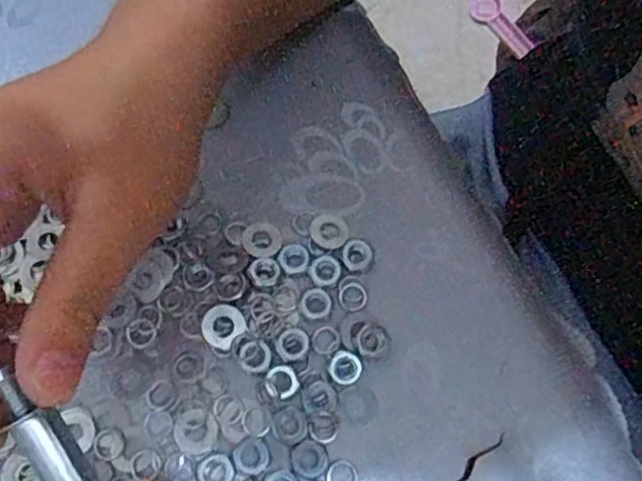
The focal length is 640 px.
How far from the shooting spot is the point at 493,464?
0.782 ft

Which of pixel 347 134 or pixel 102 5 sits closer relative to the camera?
pixel 347 134

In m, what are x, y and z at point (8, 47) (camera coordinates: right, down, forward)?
(-0.147, -0.091, 0.304)

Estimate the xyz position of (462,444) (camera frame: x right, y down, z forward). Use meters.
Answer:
(0.053, 0.076, 0.241)

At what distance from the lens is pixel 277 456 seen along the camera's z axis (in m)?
0.235

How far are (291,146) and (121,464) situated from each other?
0.147 meters

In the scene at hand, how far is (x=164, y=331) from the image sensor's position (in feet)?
0.831

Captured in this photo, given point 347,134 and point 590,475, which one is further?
point 347,134

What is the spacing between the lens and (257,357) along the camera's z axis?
248mm

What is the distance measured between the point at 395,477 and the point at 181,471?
0.257ft

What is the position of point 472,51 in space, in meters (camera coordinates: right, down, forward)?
(0.283, -0.355, 1.206)

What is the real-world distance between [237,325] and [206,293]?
1.9 cm

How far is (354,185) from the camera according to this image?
11.03 inches

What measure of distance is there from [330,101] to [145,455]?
0.169 meters

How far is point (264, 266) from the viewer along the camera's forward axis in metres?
0.260

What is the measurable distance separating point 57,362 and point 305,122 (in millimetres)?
163

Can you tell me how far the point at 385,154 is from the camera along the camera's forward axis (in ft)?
0.947

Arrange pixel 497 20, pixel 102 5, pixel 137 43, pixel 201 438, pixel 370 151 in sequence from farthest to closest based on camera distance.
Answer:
pixel 497 20
pixel 102 5
pixel 370 151
pixel 201 438
pixel 137 43

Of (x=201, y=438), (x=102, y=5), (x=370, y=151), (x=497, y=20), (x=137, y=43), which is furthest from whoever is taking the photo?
(x=497, y=20)

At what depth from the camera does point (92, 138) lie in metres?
0.175

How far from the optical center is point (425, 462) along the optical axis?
239 millimetres

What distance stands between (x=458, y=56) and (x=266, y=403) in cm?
108.1

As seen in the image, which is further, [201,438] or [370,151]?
[370,151]
